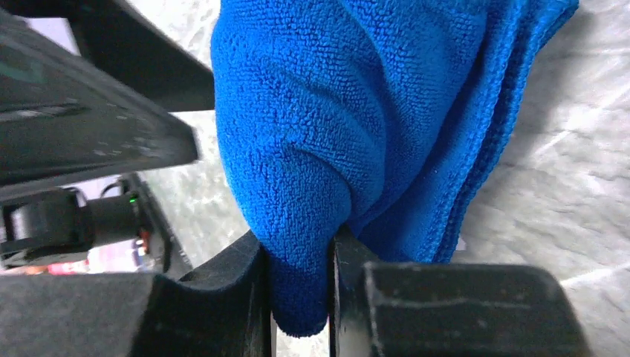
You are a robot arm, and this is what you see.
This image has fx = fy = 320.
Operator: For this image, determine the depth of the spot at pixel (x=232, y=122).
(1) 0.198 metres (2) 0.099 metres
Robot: 2
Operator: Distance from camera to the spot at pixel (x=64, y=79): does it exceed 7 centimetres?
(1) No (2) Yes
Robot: 2
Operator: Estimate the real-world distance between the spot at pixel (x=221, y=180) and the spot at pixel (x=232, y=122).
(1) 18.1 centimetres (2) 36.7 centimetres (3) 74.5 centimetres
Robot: 1
